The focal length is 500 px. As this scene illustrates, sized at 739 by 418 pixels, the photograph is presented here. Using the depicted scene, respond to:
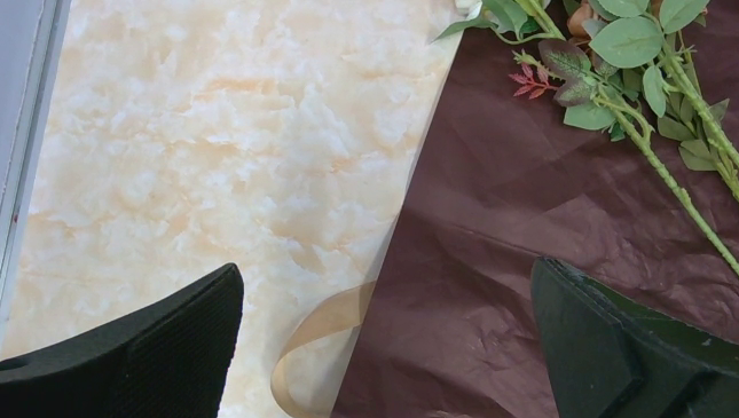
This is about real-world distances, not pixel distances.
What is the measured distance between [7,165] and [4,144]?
1.7 centimetres

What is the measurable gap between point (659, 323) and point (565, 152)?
280 millimetres

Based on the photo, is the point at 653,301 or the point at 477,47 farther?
the point at 477,47

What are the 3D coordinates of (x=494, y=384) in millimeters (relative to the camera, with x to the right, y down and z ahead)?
(82, 115, 321)

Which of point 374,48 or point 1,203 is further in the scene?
point 1,203

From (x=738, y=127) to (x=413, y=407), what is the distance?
306 mm

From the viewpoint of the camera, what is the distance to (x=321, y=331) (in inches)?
13.44

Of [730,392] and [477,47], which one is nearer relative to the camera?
[730,392]

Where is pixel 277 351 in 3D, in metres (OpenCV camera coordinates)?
(-0.063, 0.098, 0.346)

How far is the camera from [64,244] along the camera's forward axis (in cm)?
36.8

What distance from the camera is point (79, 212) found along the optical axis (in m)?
0.372

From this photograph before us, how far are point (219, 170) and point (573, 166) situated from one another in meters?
0.258

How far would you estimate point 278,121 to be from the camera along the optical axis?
0.373 m

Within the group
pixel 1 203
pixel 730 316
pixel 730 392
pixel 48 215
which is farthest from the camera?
pixel 1 203

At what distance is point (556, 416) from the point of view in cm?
31.6

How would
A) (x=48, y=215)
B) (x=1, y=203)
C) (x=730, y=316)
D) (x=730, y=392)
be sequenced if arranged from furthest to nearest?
(x=1, y=203), (x=48, y=215), (x=730, y=316), (x=730, y=392)

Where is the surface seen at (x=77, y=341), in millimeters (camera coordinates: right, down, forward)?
(-53, 24, 91)

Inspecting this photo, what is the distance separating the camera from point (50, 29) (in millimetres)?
437

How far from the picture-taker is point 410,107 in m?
0.368

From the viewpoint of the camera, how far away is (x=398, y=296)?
1.107 feet

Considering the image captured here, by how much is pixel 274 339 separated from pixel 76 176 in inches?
7.58

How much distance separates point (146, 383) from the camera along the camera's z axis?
0.091 m

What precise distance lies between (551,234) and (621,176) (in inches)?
2.63
